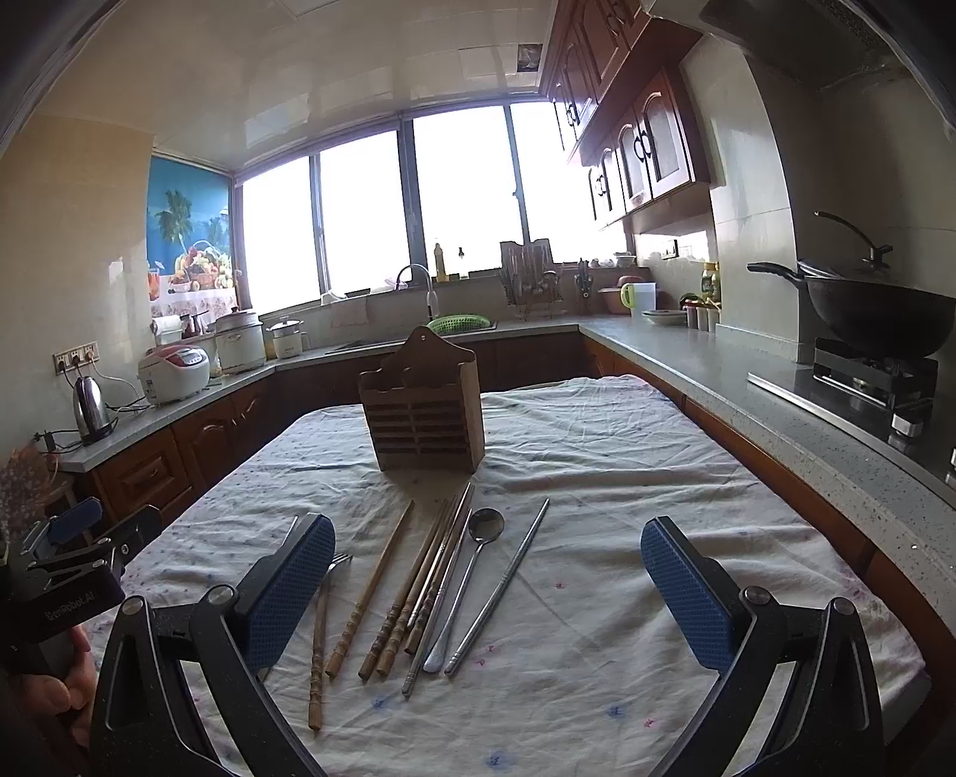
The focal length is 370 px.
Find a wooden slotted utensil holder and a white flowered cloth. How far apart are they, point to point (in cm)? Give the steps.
Wooden slotted utensil holder: at (426, 407), depth ≈ 45.4 cm
White flowered cloth: at (598, 455), depth ≈ 46.5 cm
Difference in the image plane ≈ 22.9 cm
Depth difference = 46.5 - 45.4 = 1.1 cm
Total distance = √(difference in the image plane² + depth difference²) = √(22.9² + 1.1²) = 22.9 cm
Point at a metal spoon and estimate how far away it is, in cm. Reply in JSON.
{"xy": [478, 553], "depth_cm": 31.3}
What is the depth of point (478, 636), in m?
0.22
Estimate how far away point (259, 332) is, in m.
1.60
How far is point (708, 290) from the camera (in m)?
1.13
